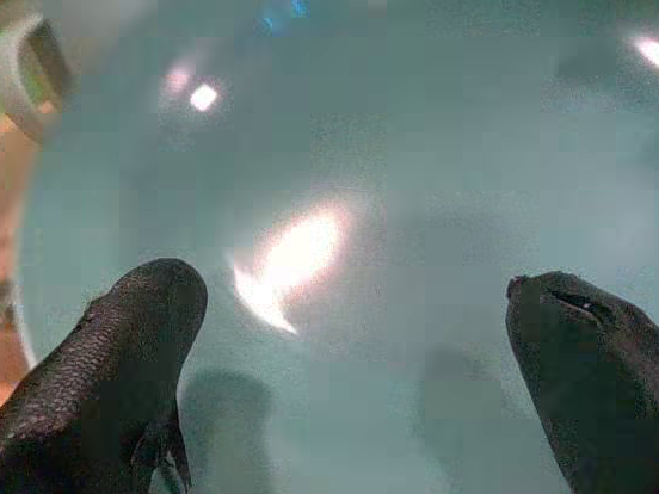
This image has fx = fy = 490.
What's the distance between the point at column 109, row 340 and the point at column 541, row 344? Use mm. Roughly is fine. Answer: 73 mm
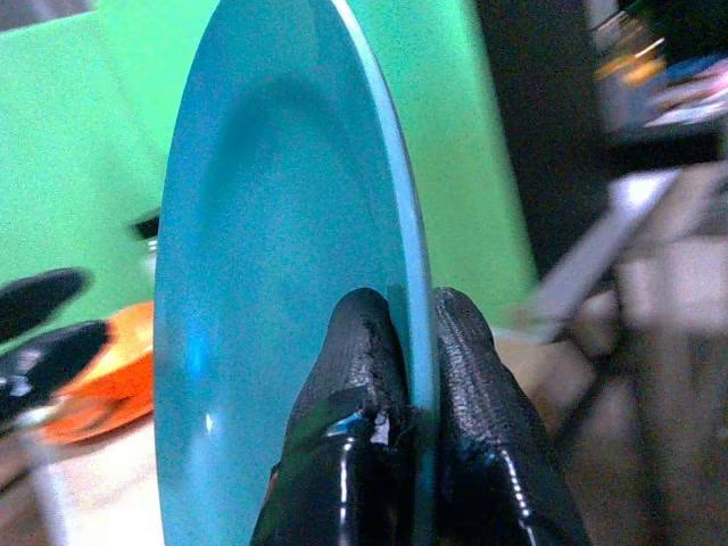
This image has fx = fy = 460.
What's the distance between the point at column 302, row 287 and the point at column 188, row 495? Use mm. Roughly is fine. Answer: 124 mm
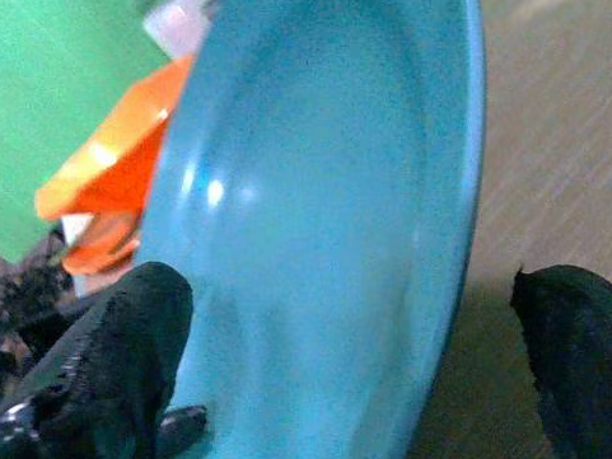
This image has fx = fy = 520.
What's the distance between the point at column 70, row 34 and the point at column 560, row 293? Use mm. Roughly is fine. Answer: 627 mm
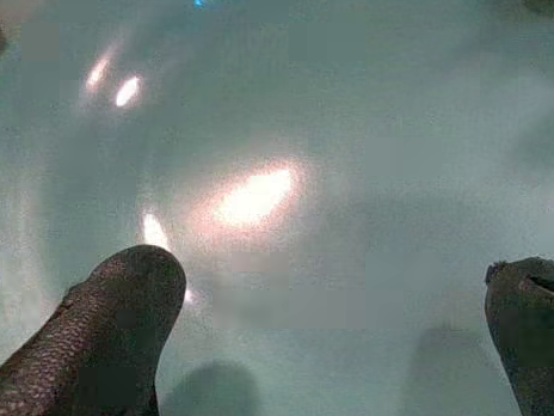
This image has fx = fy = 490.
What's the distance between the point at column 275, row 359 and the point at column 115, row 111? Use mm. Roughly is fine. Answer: 99 mm
